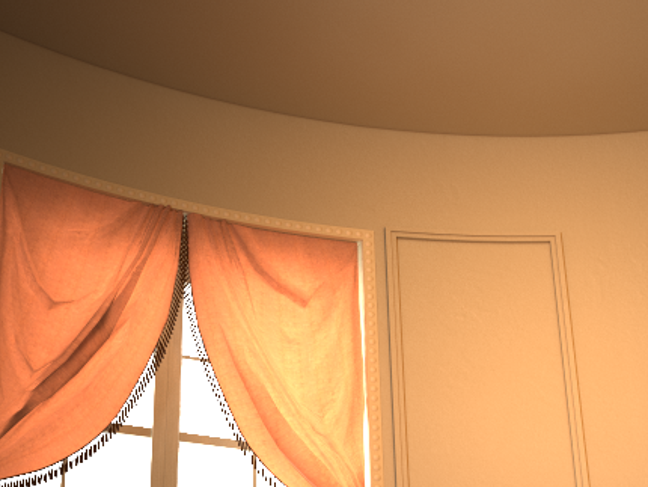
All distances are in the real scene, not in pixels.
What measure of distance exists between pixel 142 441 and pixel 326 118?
1.52 m

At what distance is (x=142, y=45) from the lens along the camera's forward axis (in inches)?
202

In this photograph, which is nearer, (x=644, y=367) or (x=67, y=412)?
(x=67, y=412)

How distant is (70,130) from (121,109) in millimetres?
238

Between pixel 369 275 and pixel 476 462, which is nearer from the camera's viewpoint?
pixel 476 462

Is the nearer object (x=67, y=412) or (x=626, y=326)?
(x=67, y=412)

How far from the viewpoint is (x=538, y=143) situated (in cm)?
554

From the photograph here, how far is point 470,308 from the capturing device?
5109mm

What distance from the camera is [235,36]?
16.6 ft

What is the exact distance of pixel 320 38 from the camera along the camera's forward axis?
5.07m

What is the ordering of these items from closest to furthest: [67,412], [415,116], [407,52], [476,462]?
[67,412] < [476,462] < [407,52] < [415,116]

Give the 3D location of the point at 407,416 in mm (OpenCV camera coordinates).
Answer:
(297, 625, 4838)

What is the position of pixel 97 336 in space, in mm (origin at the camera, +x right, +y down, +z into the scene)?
(-732, 311, 4556)

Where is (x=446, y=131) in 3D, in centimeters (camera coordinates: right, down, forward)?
(50, -46, 554)

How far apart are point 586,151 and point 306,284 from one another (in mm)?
1328

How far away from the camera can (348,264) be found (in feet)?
17.0

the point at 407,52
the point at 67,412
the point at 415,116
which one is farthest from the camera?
the point at 415,116

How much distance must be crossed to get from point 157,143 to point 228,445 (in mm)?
1155

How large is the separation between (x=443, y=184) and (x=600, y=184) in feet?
2.10

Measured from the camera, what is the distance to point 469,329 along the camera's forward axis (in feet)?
16.6

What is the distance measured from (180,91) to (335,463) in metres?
1.59

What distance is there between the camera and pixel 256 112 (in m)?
5.42

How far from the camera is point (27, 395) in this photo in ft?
14.4
